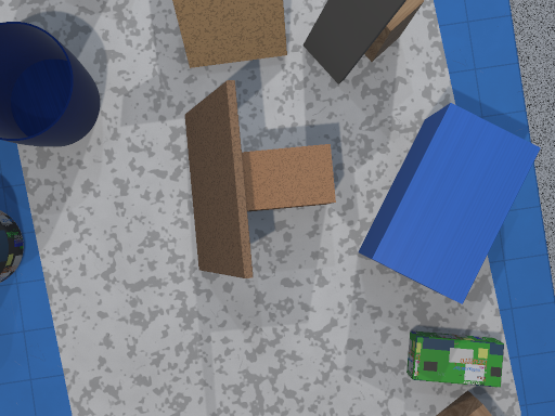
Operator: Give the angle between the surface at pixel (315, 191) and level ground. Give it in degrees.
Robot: 0
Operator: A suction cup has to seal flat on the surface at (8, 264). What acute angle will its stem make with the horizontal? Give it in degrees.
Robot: 0
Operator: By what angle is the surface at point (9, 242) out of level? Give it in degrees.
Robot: 90
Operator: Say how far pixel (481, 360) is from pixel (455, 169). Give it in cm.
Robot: 16.2
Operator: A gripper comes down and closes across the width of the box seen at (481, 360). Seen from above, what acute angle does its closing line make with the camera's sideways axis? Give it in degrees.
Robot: 87
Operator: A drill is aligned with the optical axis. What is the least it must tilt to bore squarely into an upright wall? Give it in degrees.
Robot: 89
